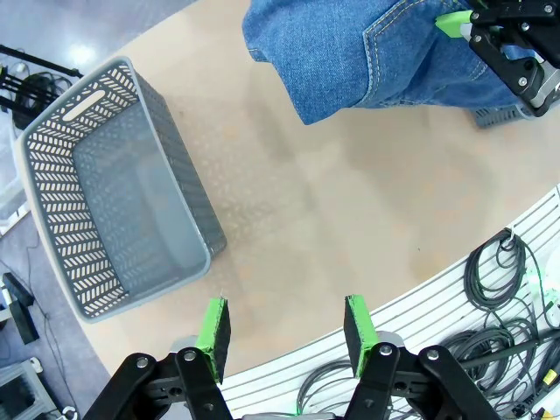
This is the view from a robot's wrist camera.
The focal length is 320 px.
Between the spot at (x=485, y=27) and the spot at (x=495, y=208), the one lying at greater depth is the spot at (x=495, y=208).
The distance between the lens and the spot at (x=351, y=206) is 45.4 centimeters.
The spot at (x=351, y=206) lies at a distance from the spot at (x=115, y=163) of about 38.2 centimeters.
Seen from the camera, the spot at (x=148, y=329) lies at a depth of 48.4 centimeters.
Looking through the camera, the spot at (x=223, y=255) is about 46.9 centimeters away.
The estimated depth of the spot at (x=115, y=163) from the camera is 47.2 centimeters.
